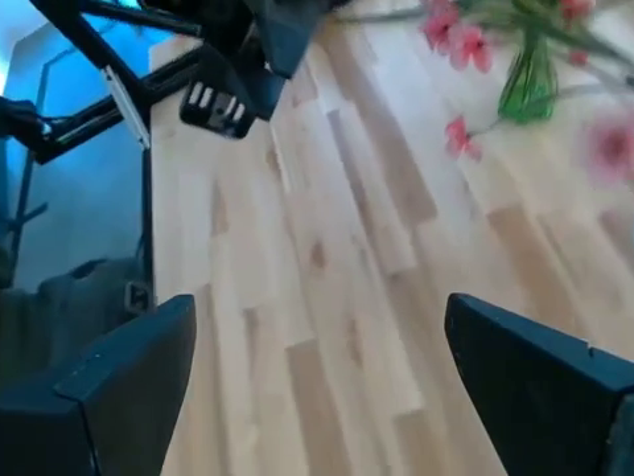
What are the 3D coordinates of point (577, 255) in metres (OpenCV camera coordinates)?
(0.255, 0.018, 0.439)

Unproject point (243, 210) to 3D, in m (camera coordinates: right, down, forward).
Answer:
(-0.107, -0.039, 0.615)

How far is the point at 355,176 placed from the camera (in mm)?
572

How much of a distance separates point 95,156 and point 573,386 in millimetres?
2463

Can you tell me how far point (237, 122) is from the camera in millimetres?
331

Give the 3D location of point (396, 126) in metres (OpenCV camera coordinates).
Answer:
(0.105, -0.149, 0.584)

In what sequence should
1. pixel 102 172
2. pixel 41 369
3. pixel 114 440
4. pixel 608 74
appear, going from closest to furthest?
1. pixel 114 440
2. pixel 608 74
3. pixel 41 369
4. pixel 102 172

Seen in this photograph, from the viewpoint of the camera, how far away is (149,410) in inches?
3.04

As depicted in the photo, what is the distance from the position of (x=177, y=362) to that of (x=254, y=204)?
20.89 inches

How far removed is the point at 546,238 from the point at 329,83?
0.38 metres

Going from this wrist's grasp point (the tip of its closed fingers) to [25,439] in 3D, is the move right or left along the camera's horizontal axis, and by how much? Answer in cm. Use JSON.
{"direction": "left", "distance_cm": 3.6}

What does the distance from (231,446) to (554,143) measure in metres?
0.49

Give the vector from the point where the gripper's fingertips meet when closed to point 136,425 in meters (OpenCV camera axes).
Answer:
(-0.034, 0.014, -0.037)

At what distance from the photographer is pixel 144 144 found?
29.84 inches

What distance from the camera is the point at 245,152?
2.177 ft

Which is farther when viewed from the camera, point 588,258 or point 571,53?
point 571,53

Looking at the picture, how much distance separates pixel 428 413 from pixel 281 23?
1.198 ft

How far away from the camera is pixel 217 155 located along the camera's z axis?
0.68m

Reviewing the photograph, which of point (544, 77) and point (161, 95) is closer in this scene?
point (544, 77)

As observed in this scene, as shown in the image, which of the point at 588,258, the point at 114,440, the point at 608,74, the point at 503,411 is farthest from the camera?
the point at 608,74

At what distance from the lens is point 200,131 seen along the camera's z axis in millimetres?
725

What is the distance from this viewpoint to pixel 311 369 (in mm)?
480

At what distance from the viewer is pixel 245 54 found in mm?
288

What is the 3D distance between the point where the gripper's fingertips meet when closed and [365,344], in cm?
37.8

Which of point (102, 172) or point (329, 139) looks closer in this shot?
point (329, 139)

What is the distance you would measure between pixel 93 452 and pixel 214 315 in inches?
20.08

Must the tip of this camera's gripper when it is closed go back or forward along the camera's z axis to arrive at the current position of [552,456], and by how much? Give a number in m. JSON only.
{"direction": "back", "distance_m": 0.036}
